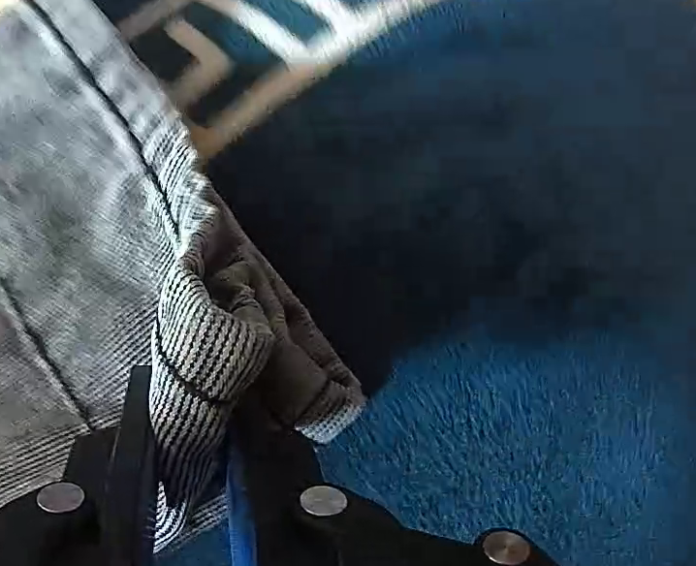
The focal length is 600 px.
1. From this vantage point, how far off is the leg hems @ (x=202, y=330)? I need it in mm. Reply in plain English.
The leg hems @ (x=202, y=330) is at a depth of 99 millimeters.
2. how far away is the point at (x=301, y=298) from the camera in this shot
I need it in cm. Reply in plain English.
From where the picture was taken, the point at (x=301, y=298) is about 13 centimeters away.
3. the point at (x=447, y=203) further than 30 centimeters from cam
No.
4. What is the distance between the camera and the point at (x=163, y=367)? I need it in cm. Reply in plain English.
From where the picture was taken, the point at (x=163, y=367) is about 10 centimeters away.
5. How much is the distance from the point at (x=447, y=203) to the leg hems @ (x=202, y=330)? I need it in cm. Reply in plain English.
The straight-line distance between the point at (x=447, y=203) and the leg hems @ (x=202, y=330) is 7 centimeters.
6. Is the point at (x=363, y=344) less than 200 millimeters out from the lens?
Yes.
